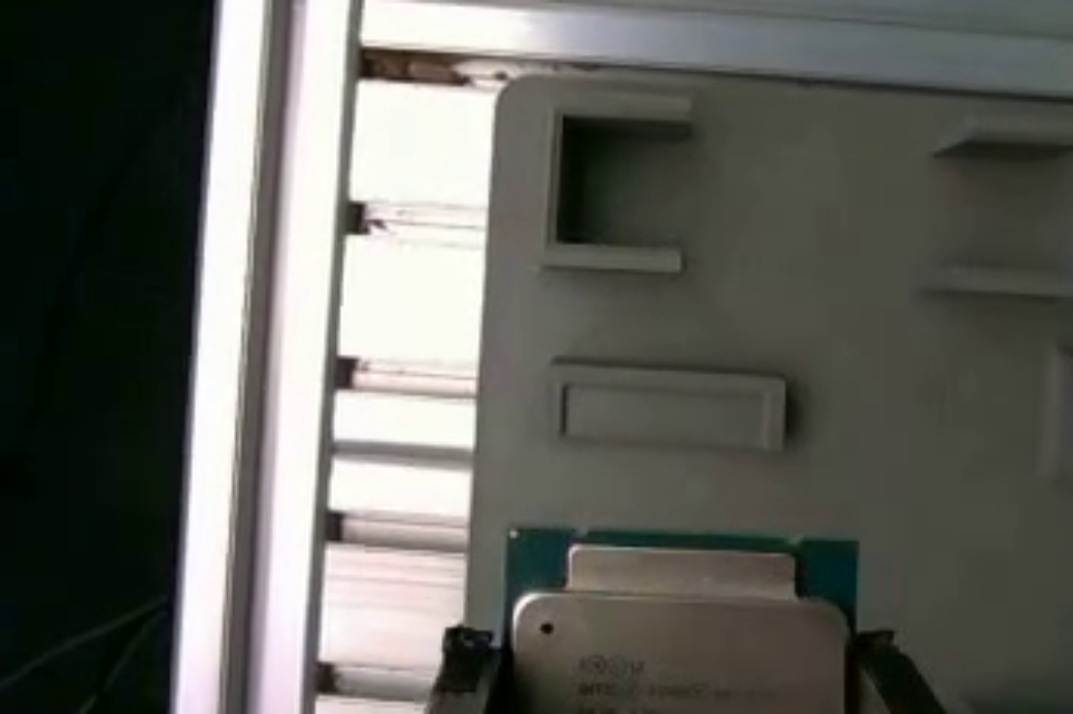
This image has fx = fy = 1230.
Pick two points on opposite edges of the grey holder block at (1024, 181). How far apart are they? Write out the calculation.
True size ≈ 3.7 cm
Edges: (1017, 294), (1029, 121)
Size in the image = √((1029 − 1017)² + (294 − 121)²) = 173 px
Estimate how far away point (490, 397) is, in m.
0.30
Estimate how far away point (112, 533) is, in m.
1.15
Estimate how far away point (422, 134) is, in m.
0.31
